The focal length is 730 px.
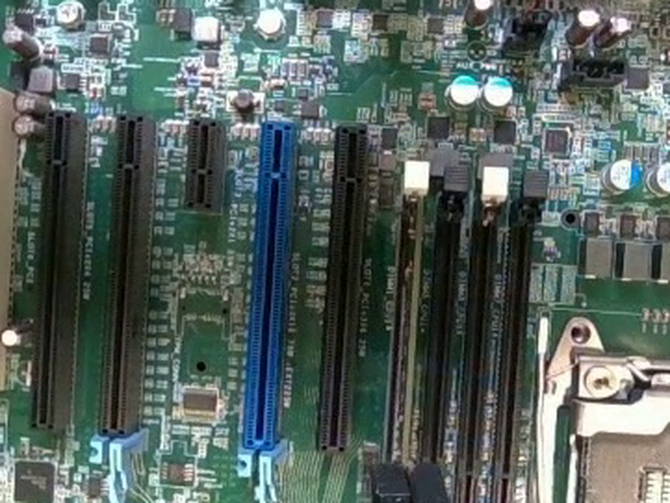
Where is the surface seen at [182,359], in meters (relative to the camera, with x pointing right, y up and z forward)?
(-0.044, -0.031, 0.210)

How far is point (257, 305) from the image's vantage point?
20.2 centimetres

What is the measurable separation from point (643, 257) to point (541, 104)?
0.167 ft

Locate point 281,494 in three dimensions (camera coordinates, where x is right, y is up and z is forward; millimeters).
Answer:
(-15, -70, 207)

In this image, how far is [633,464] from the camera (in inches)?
7.85

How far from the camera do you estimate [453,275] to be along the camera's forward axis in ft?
0.666

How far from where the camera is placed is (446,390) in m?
0.203

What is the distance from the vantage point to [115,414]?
0.203 m

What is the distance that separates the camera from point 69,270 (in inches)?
8.19

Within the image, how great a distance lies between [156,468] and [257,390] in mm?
40

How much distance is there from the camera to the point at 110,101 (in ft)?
0.698

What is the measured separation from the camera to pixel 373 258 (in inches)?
8.15

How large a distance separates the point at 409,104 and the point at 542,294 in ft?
0.214

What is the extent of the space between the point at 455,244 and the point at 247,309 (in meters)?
0.062

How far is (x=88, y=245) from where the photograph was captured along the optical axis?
0.211 metres

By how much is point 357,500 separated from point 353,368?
3.8cm

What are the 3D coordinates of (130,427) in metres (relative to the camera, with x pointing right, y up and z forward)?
(-0.057, -0.049, 0.203)

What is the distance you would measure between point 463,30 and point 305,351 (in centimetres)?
10.1
